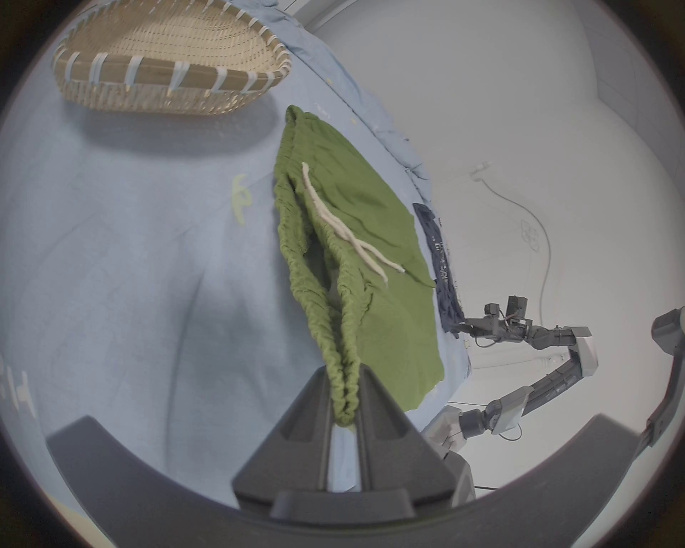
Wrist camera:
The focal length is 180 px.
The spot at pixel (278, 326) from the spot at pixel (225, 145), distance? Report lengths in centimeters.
19.2

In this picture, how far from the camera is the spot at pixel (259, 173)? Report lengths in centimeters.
17.5

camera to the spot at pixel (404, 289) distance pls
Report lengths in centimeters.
33.0

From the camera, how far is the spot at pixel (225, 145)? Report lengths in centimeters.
14.7

